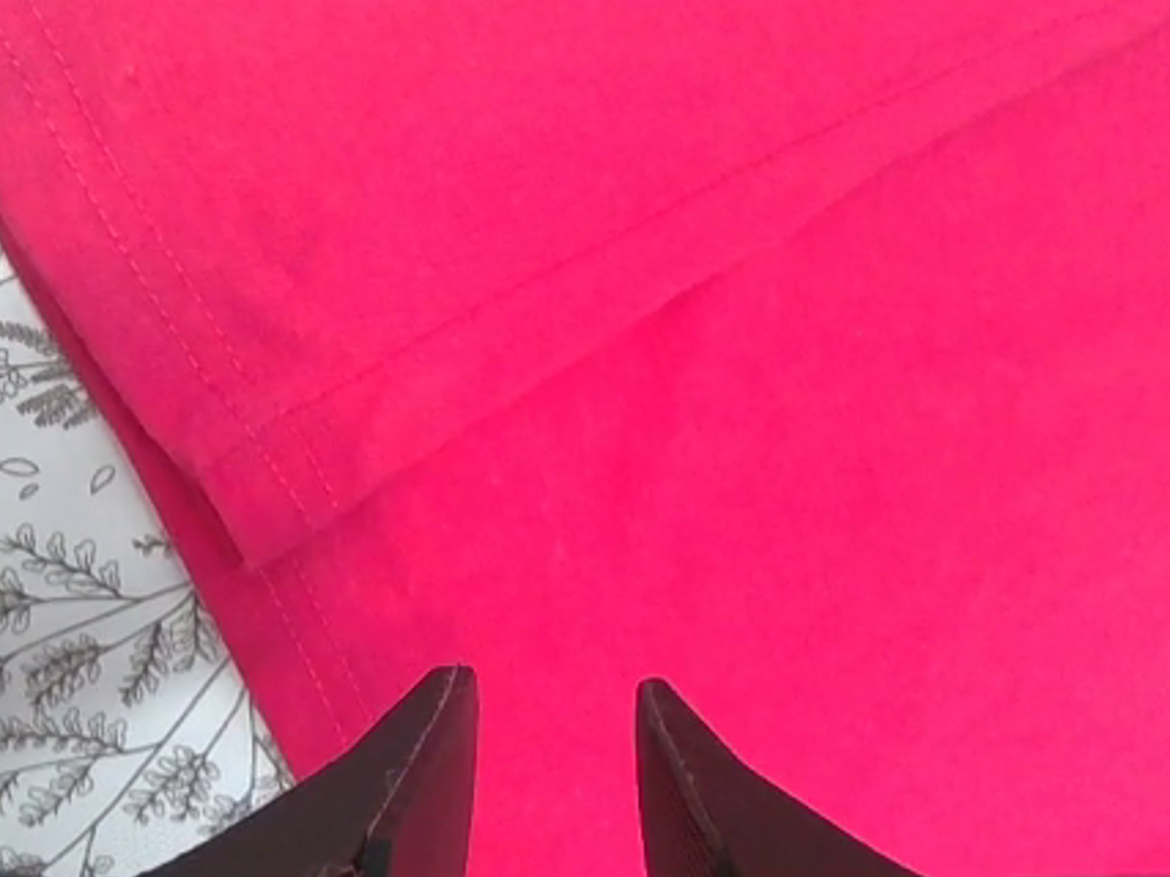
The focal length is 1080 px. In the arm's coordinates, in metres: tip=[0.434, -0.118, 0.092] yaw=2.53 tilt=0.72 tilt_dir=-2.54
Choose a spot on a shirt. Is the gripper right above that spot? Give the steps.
Shirt: pixel (798, 311)
Where the gripper would land: (446, 585)
Gap right in the image ≈ 0.074 m
Gap up in the image ≈ 0.054 m
Image right, in the arm's axes = (cos(yaw), sin(yaw)) = (cos(2.53), sin(2.53)) = (-0.819, 0.574)
Image up, in the arm's axes = (-sin(yaw), cos(yaw)) = (-0.574, -0.819)
Move = gap right * image right + gap up * image up = 0.074 * (-0.819, 0.574) + 0.054 * (-0.574, -0.819) = (-0.092, -0.002) m
Goal = tip + move = (0.434, -0.118) + (-0.092, -0.002) = (0.342, -0.120) m
Length of the move = sqrt((-0.092)^2 + (-0.002)^2) = 0.092 m
Lined up (within 0.02 m)? 0.092 >= 0.02, so no
